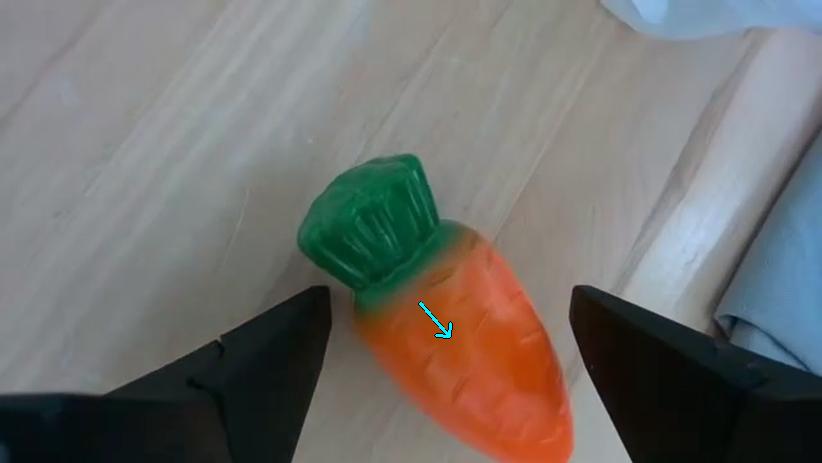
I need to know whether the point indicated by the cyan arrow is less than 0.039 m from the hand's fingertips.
Yes

